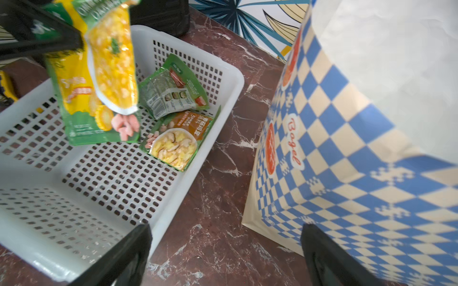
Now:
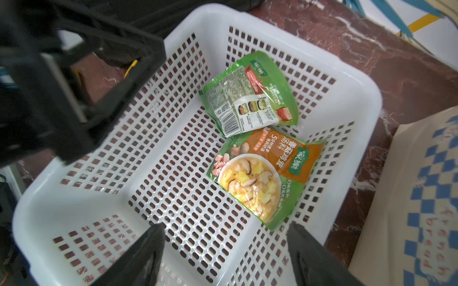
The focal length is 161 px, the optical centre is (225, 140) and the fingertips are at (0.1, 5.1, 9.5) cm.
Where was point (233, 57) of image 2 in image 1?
[159, 63]
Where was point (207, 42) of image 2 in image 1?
[139, 52]
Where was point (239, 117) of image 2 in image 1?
[165, 102]
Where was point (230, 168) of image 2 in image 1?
[159, 140]
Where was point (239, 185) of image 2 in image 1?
[166, 151]
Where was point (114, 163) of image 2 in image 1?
[48, 139]
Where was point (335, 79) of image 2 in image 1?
[221, 71]
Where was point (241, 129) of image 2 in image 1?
[167, 111]
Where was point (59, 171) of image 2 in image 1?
out of view
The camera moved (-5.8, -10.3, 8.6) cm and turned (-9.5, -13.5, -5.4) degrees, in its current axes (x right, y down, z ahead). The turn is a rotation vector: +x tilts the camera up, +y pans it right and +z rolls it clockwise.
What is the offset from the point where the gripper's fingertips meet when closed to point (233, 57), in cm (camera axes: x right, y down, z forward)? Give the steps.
Match in image 1: (159, 63)
Lens distortion: small
With the camera's turn undone = (159, 63) rotated by (9.5, 13.5, 5.4) degrees = (205, 29)
Disparity in x = 205 − 233 = -28 px
Pixels from centre = 205 − 225 = -20 px
Depth = (focal length × move right − pixels from centre × move ahead) ÷ disparity = (161 × (-5.8) − (-20) × 8.6) ÷ (-28) = (-933.8 − (-172)) ÷ (-28) = -761.8 ÷ (-28) = 27.2 cm
Right of the camera ≈ 1.5 cm
Down from the camera ≈ -13.1 cm
From the fingertips = (right, down, depth) − fingertips = (1.5, -13.1, 27.2) − (0.1, 5.1, 9.5) = (1.4, -18.2, 17.7) cm
Would closing now pinch that exact spot? no
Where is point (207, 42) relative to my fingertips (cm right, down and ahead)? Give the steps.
Match in image 1: (139, 52)
Lens distortion: small, but non-square pixels can throw off triangulation
Depth by eye ≈ 25.7 cm
Right of the camera ≈ -2.7 cm
Down from the camera ≈ -14.7 cm
From the fingertips = (right, down, depth) − fingertips = (-2.7, -14.7, 25.7) − (0.1, 5.1, 9.5) = (-2.8, -19.8, 16.2) cm
Would closing now pinch that exact spot? no
